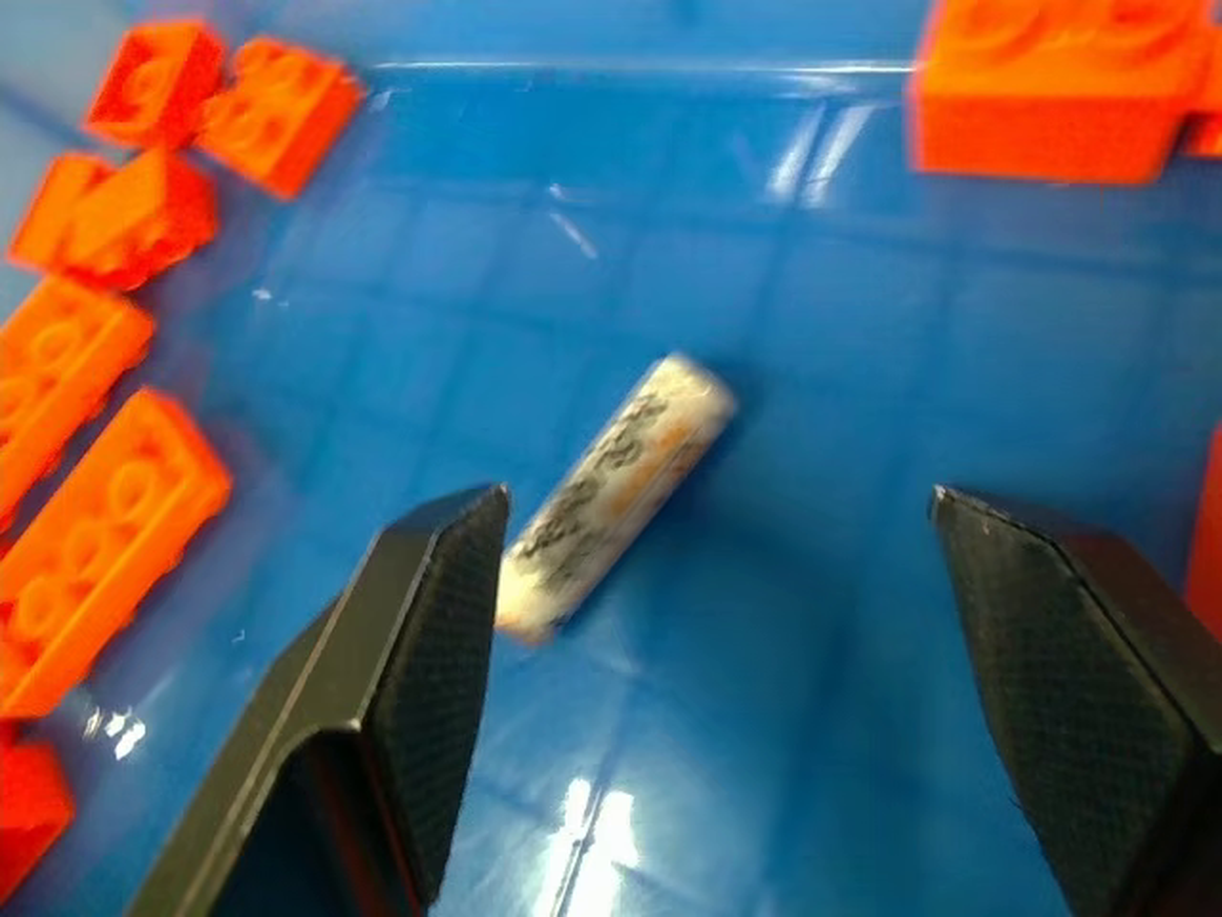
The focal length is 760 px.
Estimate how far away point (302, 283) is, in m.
0.175
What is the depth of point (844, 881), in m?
0.096
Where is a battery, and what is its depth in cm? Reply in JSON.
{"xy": [615, 491], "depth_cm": 11.3}
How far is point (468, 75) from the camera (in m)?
0.171
